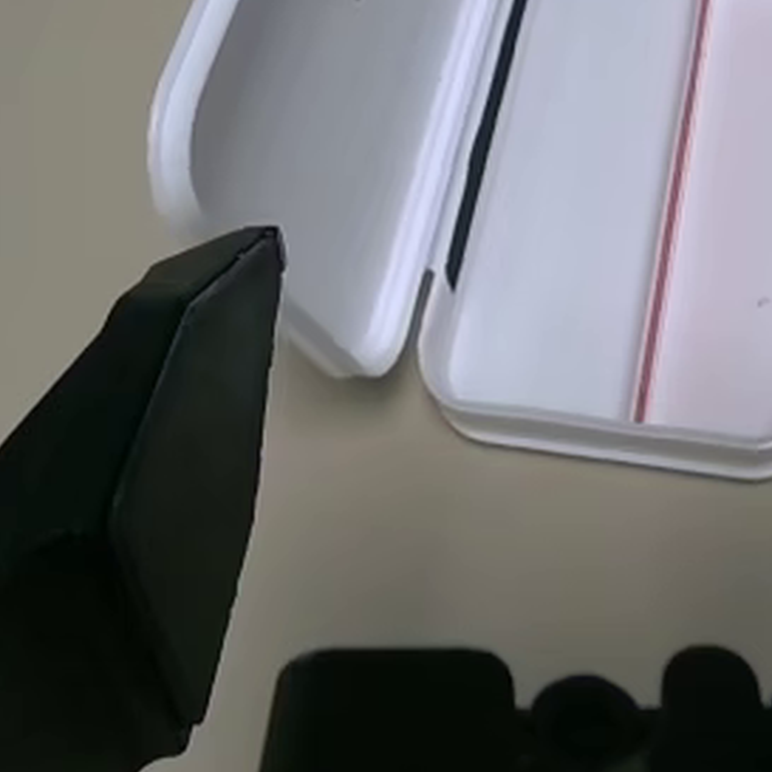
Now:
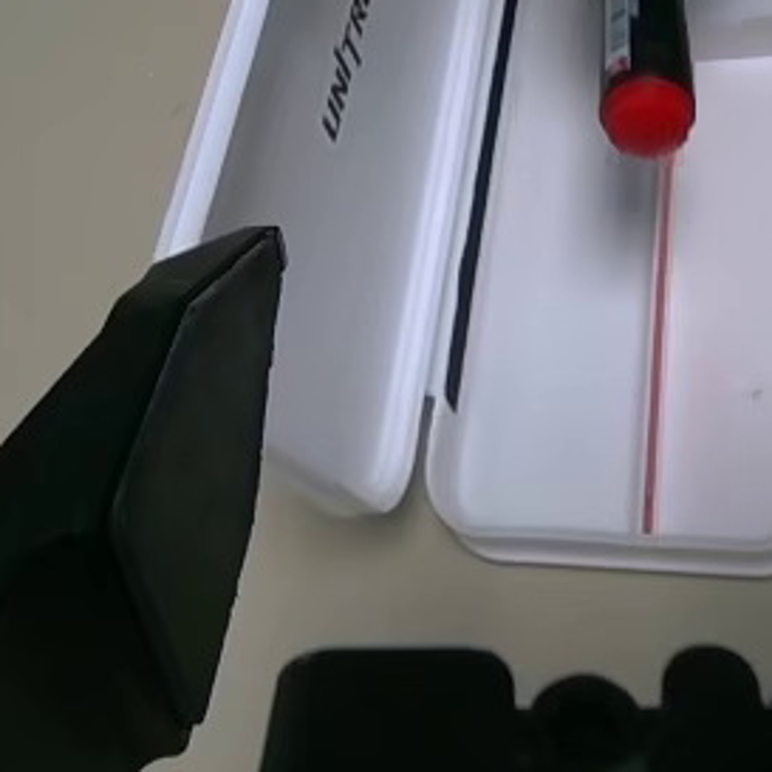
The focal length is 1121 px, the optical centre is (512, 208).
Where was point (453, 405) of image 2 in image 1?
[453, 284]
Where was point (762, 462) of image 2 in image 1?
[762, 366]
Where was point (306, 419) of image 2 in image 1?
[305, 268]
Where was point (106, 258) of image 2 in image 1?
[110, 113]
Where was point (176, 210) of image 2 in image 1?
[194, 25]
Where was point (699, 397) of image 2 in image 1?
[704, 297]
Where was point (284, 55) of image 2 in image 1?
out of view
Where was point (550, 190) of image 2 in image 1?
[570, 82]
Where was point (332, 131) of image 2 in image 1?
out of view
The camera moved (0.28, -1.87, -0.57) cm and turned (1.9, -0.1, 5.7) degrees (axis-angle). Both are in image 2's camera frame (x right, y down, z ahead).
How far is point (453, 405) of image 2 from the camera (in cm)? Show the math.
In image 1: (453, 284)
Lens distortion: small
With the camera's turn undone = (453, 284) rotated by (-1.9, 0.1, -5.7) degrees = (465, 327)
Parallax in y = 327 - 405 = -78 px
Pixels from centre = 327 - 208 = 119 px
Depth = (focal length * move down - pixels from centre * move ahead) / parallax = (1121 * (-1.87) - 119 * (-0.57)) / (-78) = (-2096.27 - (-67.83)) / (-78) = -2028.44 / (-78) = 26.0 cm
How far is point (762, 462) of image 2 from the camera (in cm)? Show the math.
In image 1: (762, 366)
Lens distortion: small
With the camera's turn undone = (762, 366) rotated by (-1.9, 0.1, -5.7) degrees = (782, 378)
Parallax in y = 378 - 462 = -84 px
Pixels from centre = 378 - 208 = 170 px
Depth = (focal length * move down - pixels from centre * move ahead) / parallax = (1121 * (-1.87) - 170 * (-0.57)) / (-84) = (-2096.27 - (-96.9)) / (-84) = -1999.37 / (-84) = 23.8 cm
